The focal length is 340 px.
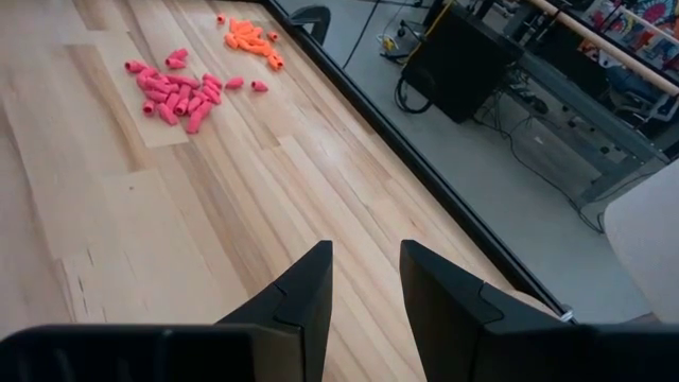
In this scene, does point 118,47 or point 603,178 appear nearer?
point 118,47

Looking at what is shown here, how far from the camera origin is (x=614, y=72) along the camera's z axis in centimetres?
205.4

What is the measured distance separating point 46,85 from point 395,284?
395 mm

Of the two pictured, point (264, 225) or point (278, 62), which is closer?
point (264, 225)

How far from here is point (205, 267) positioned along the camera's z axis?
0.28 m

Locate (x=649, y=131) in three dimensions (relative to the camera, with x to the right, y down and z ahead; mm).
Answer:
(1895, -379, 2072)

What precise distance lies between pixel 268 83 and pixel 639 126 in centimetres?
253.5

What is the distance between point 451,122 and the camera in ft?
7.92

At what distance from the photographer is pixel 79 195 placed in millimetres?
277

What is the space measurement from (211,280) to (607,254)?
249.0cm

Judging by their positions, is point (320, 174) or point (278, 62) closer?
point (320, 174)

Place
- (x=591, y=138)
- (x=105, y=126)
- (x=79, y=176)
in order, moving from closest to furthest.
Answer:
(x=79, y=176) < (x=105, y=126) < (x=591, y=138)

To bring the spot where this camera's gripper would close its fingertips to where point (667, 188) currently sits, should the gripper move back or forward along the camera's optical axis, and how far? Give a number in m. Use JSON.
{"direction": "forward", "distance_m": 0.086}

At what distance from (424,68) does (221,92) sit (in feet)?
7.18

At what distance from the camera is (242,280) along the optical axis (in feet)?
0.92

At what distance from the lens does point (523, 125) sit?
9.348 feet

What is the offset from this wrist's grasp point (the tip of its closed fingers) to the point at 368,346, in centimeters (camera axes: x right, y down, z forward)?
(1.5, 10.8, 17.5)

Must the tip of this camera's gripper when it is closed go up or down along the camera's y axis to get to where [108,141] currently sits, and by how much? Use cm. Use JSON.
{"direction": "up", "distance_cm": 6.7}

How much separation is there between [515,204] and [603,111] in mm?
820

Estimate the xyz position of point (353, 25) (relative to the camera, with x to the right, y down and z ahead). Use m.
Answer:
(0.135, -1.456, 2.983)

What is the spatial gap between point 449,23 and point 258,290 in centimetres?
236.3

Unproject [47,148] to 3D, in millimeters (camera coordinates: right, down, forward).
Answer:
(-251, -39, 293)

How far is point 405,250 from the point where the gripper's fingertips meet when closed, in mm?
13

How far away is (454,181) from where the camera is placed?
1961 millimetres

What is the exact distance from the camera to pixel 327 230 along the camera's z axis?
0.35 metres

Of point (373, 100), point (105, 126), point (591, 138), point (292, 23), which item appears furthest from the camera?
point (591, 138)

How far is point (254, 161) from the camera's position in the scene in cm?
37.3
